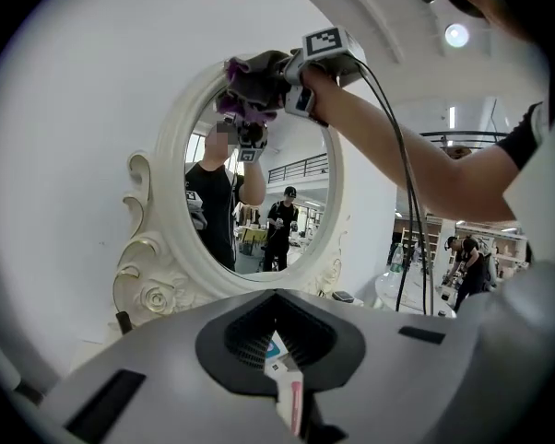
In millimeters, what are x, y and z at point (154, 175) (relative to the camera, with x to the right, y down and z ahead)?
(-181, -70, 159)

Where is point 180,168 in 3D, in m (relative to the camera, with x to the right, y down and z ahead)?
(-0.150, -0.084, 0.182)

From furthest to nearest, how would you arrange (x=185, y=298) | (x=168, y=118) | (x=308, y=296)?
(x=185, y=298), (x=168, y=118), (x=308, y=296)

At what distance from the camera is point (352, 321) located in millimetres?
57

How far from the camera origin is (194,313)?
0.209 ft

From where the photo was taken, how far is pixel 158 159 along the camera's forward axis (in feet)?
0.52

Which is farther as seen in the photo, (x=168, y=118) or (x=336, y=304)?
(x=168, y=118)

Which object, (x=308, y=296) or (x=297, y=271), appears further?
(x=297, y=271)

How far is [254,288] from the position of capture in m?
0.29

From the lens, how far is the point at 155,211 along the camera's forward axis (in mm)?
167

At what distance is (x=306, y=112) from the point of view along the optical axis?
184 mm

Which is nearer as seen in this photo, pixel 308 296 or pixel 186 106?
pixel 308 296

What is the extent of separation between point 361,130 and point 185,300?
41.6 cm

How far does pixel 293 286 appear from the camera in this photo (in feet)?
1.19

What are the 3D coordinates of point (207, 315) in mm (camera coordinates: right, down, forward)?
(-39, 52, 64)

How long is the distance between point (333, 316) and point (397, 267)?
4.420 ft

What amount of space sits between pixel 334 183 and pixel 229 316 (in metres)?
0.51

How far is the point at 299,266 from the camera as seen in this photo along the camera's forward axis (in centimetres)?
41.0

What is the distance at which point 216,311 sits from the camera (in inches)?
2.70

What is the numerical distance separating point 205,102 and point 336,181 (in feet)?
1.47

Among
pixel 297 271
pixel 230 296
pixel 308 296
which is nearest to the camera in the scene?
pixel 308 296

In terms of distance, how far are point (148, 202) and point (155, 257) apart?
0.09 meters

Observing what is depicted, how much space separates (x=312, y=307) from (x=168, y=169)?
0.808 ft
